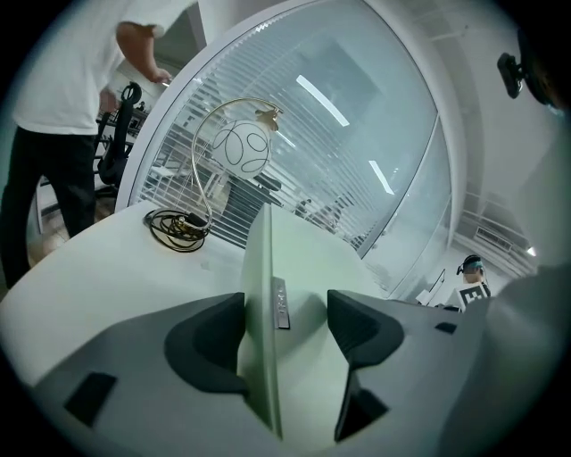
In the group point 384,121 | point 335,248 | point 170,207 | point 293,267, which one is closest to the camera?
point 293,267

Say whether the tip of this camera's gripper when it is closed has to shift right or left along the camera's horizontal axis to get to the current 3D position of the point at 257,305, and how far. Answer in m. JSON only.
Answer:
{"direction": "left", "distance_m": 0.025}

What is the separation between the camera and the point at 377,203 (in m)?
0.594

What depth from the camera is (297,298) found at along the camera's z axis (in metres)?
0.086

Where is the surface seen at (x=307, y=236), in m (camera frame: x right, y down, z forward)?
(0.022, 0.008, 0.133)

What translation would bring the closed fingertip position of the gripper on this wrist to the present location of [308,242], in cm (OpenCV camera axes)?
(1.4, -4.0, 1.8)

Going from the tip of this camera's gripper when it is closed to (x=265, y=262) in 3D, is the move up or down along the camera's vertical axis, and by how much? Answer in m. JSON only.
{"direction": "up", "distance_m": 0.029}

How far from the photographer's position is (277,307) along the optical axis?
0.237 feet

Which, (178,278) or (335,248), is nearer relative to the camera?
(335,248)

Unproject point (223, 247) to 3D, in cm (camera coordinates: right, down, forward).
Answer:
(-18.5, 5.7, 37.9)

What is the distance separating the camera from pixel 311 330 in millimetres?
74

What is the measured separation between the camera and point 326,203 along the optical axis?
1.690 feet

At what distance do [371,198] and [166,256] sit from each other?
2.504ft

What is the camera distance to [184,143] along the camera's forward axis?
293 mm

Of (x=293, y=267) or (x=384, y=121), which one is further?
(x=384, y=121)

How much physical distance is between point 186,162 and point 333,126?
493 millimetres

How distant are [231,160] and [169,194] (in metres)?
0.278

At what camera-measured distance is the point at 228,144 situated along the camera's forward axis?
0.208 m

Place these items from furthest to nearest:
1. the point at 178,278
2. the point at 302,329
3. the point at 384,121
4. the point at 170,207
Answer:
the point at 384,121, the point at 170,207, the point at 178,278, the point at 302,329

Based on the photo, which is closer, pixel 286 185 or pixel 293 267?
pixel 293 267

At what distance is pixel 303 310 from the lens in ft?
0.269

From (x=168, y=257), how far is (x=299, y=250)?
0.270m

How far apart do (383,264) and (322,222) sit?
0.658m

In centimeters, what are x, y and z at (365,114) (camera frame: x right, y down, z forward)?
(32.1, -46.0, 39.8)

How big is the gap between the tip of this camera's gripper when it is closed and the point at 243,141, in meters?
0.246

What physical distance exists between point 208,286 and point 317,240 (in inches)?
9.03

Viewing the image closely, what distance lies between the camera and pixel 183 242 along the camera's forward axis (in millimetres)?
264
